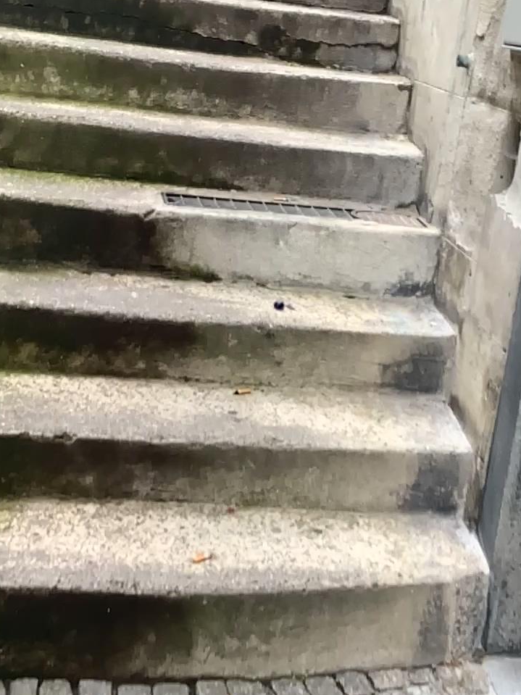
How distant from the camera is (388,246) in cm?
288

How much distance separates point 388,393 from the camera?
103 inches

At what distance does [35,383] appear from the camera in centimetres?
240

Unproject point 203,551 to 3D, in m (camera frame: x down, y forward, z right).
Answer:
(0.38, 2.17, -0.11)

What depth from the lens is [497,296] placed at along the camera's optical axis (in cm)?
263

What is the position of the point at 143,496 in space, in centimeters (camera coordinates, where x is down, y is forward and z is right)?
(30, 231, -23)

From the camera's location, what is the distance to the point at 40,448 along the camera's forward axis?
7.59ft

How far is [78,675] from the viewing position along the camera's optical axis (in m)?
2.05

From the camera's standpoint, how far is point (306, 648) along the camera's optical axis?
85.1 inches

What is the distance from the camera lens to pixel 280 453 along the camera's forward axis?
2.42 meters

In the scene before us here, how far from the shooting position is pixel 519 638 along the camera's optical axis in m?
2.30

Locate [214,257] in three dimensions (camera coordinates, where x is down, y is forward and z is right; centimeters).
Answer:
(-22, 279, -11)
